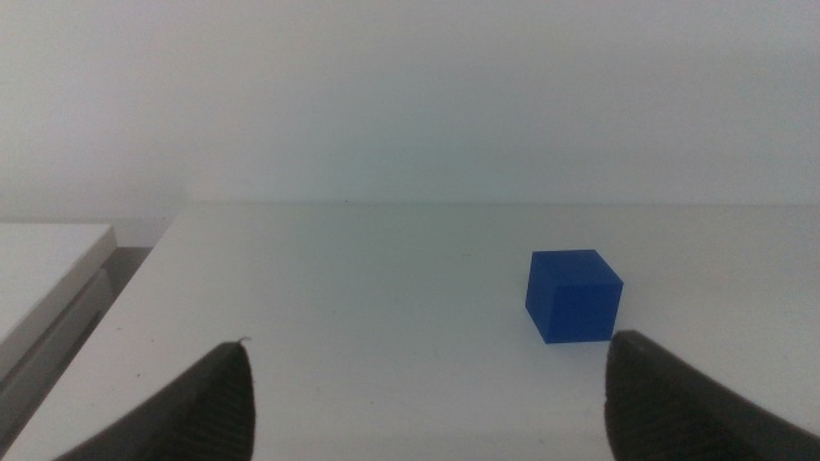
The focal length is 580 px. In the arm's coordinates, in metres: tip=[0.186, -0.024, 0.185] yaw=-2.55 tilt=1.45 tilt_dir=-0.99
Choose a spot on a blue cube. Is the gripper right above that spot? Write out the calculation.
Blue cube: at (573, 295)
Spot straight below the gripper: below the picture
Error right in the picture ~ 0.123 m
Error up in the picture ~ 0.252 m
Picture right, in the arm's axes = (cos(yaw), sin(yaw)) = (cos(-2.55), sin(-2.55)) = (-0.830, -0.558)
Picture up, in the arm's axes = (-sin(yaw), cos(yaw)) = (0.558, -0.830)
Move = error right * picture right + error up * picture up = 0.123 * (-0.830, -0.558) + 0.252 * (0.558, -0.830) = (0.039, -0.278) m
Target = tip + move = (0.186, -0.024) + (0.039, -0.278) = (0.225, -0.302) m
Length of the move = sqrt(0.039**2 + (-0.278)**2) = 0.281 m
Lined up (within 0.02 m)? 0.281 >= 0.02, so no
